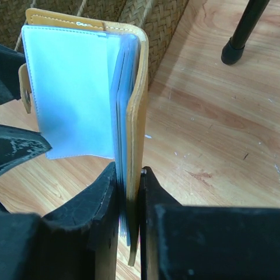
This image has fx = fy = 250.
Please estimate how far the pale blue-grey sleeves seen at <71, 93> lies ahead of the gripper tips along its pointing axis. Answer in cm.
4.5 centimeters
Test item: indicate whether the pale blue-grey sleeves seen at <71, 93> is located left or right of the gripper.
Left
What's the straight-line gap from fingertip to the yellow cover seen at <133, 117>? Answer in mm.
61 millimeters
